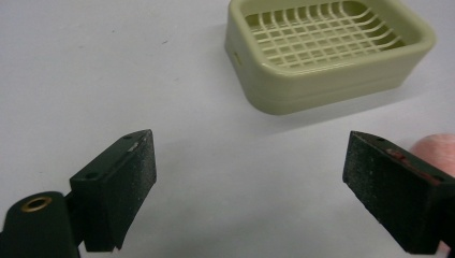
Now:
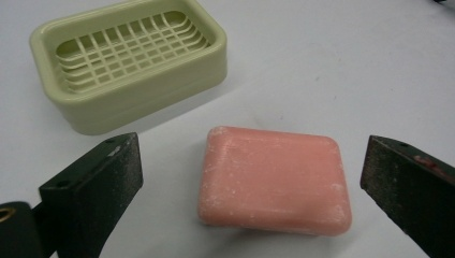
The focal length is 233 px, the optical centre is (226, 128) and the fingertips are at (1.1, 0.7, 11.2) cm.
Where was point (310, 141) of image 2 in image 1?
out of view
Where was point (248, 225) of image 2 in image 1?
out of view
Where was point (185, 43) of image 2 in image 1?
[367, 36]
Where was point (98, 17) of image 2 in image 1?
out of view
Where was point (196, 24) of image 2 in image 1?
[386, 18]
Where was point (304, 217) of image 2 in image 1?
out of view
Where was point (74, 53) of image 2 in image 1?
[255, 27]
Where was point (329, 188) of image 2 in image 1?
out of view
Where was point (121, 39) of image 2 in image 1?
[299, 21]
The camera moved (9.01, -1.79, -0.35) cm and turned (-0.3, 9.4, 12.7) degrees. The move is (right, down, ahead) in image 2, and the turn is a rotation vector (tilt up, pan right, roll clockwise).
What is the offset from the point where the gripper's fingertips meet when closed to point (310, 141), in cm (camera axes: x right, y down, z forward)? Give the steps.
Same point in image 1: out of view, so can't triangulate
Estimated depth ≈ 12.9 cm
Right of the camera = (x - centre x) * depth / focal length = (310 - 226) * 12.9 / 233 = 4.7 cm
Down from the camera = (y - centre y) * depth / focal length = (141 - 128) * 12.9 / 233 = 0.7 cm
From the fingertips = (right, down, depth) - fingertips = (4.7, 0.7, 12.9) - (1.1, 0.7, 11.2) = (3.6, 0.0, 1.7) cm
Is that point where the fingertips would close? no
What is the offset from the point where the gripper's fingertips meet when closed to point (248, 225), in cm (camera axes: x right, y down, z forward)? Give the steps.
Same point in image 1: out of view, so can't triangulate
Estimated depth ≈ 10.8 cm
Right of the camera = (x - centre x) * depth / focal length = (248 - 226) * 10.8 / 233 = 1.0 cm
Down from the camera = (y - centre y) * depth / focal length = (225 - 128) * 10.8 / 233 = 4.5 cm
From the fingertips = (right, down, depth) - fingertips = (1.0, 4.5, 10.8) - (1.1, 0.7, 11.2) = (-0.1, 3.8, -0.4) cm
Is that point where the fingertips would close? no
